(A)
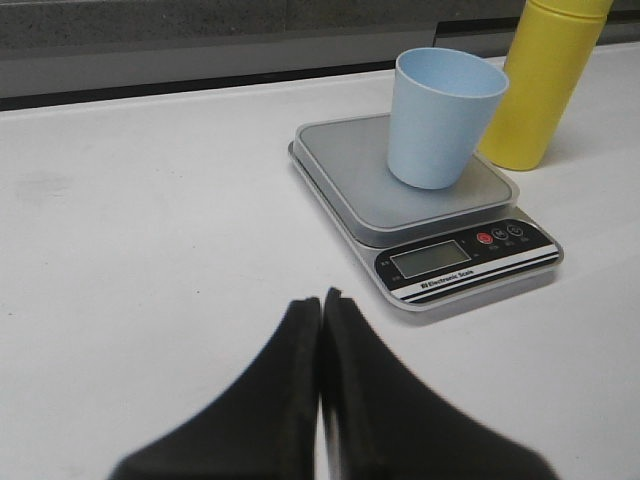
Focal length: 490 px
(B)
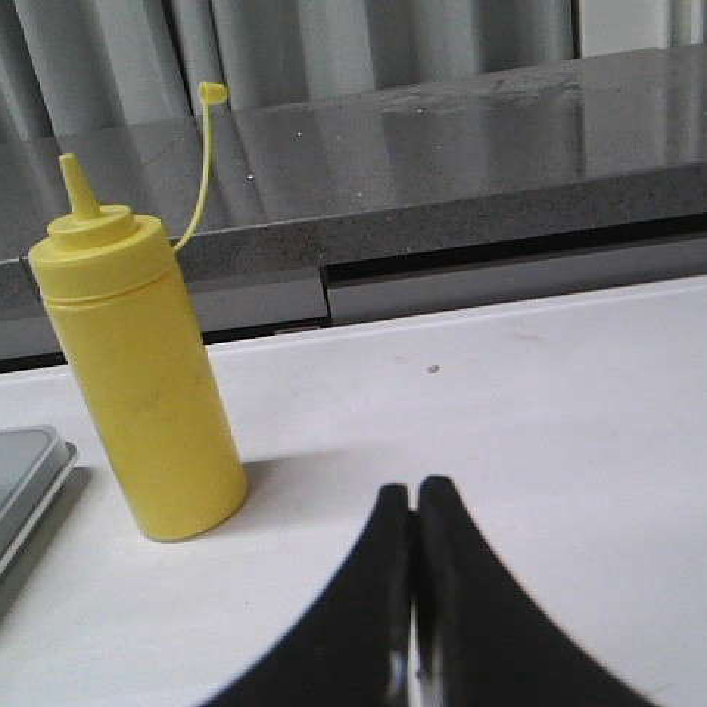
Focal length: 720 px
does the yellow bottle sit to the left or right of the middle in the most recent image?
left
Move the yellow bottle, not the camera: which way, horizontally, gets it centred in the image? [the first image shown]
left
